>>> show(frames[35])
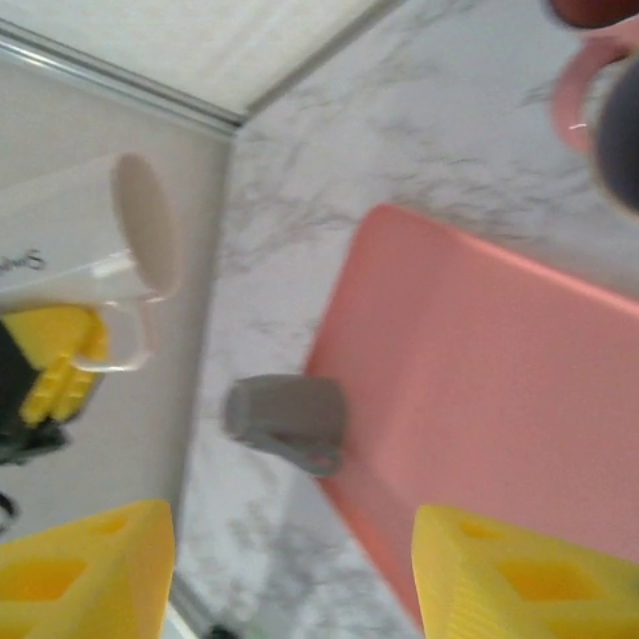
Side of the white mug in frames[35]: left.
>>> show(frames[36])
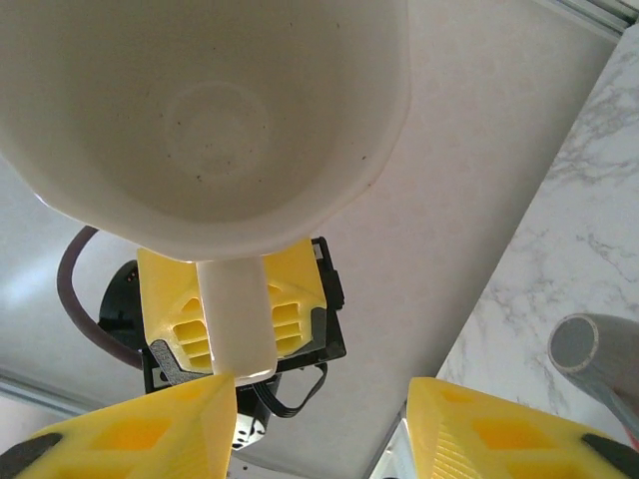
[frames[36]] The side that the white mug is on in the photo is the left.
